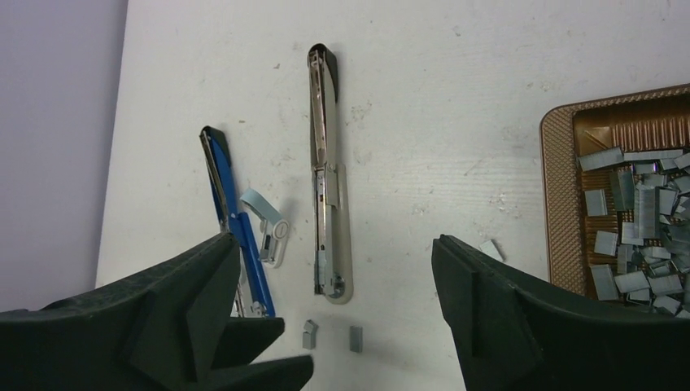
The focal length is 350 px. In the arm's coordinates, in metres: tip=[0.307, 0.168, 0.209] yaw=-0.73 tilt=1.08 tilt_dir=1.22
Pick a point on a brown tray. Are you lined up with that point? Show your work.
Brown tray: pixel (635, 122)
Spot straight below the gripper: (466, 231)
Gap right in the image ~ 0.123 m
Gap up in the image ~ 0.078 m
Image right, in the arm's axes = (cos(yaw), sin(yaw)) = (cos(-0.73), sin(-0.73)) = (0.745, -0.667)
Image up, in the arm's axes = (-sin(yaw), cos(yaw)) = (0.667, 0.745)
Move = gap right * image right + gap up * image up = 0.123 * (0.745, -0.667) + 0.078 * (0.667, 0.745) = (0.144, -0.024) m
New position = tip + move = (0.307, 0.168) + (0.144, -0.024) = (0.451, 0.144) m
Distance to move = sqrt(0.144**2 + (-0.024)**2) = 0.146 m
Lined up (within 0.02 m)? 0.146 >= 0.02, so no
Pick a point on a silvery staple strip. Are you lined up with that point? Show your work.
Silvery staple strip: pixel (602, 274)
Spot straight below the gripper: (466, 231)
Gap right in the image ~ 0.099 m
Gap up in the image ~ -0.030 m
Image right, in the arm's axes = (cos(yaw), sin(yaw)) = (cos(-0.73), sin(-0.73)) = (0.745, -0.667)
Image up, in the arm's axes = (-sin(yaw), cos(yaw)) = (0.667, 0.745)
Move = gap right * image right + gap up * image up = 0.099 * (0.745, -0.667) + (-0.030) * (0.667, 0.745) = (0.054, -0.088) m
New position = tip + move = (0.307, 0.168) + (0.054, -0.088) = (0.361, 0.080) m
Distance to move = sqrt(0.054**2 + (-0.088)**2) = 0.103 m
Lined up (within 0.02 m)? 0.103 >= 0.02, so no
